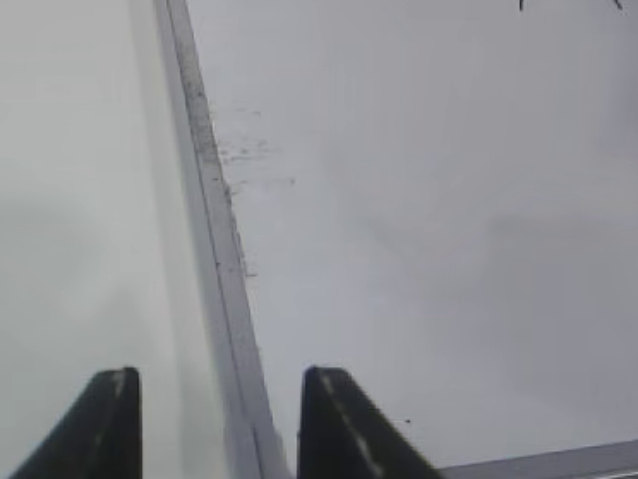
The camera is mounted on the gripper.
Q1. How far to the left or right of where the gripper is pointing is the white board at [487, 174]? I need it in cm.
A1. right by 13.0

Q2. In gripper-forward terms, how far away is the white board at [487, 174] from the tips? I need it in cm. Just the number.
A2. 27.9

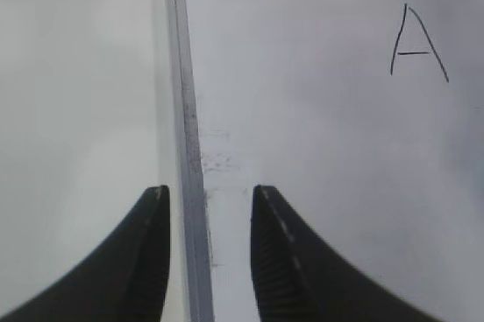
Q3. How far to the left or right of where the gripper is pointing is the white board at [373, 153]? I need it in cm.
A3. right by 13.7

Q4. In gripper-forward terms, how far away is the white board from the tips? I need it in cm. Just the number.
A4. 22.0

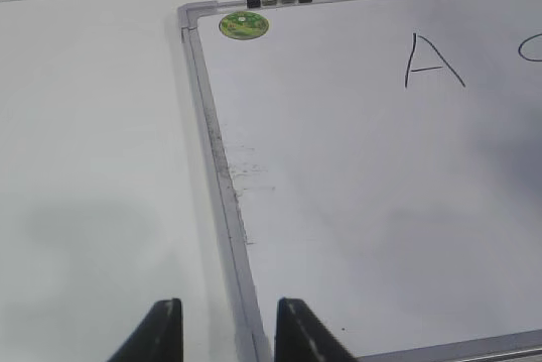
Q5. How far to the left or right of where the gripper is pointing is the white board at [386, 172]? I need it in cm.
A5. right by 13.3

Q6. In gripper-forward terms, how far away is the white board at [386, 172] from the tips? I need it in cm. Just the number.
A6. 29.1

